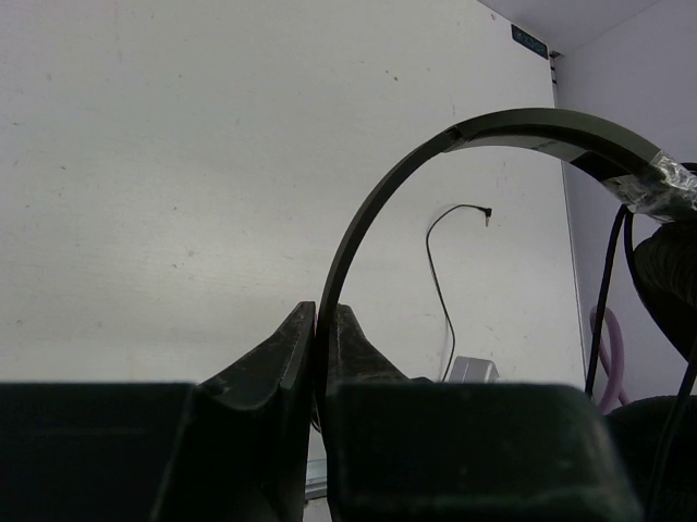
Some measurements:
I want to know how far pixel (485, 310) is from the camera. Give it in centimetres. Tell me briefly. Pixel (485, 310) is at a depth of 61 centimetres.
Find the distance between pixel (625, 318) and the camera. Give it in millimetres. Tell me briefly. Relative to the camera, pixel (625, 318) sits at a depth of 728 millimetres.
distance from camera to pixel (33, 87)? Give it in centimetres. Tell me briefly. Pixel (33, 87) is at a depth of 36 centimetres.
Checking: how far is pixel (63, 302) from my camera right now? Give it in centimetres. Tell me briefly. The camera sees pixel (63, 302) at a depth of 35 centimetres.
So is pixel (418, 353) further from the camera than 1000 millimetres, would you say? Nope.
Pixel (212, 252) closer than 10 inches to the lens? Nope.
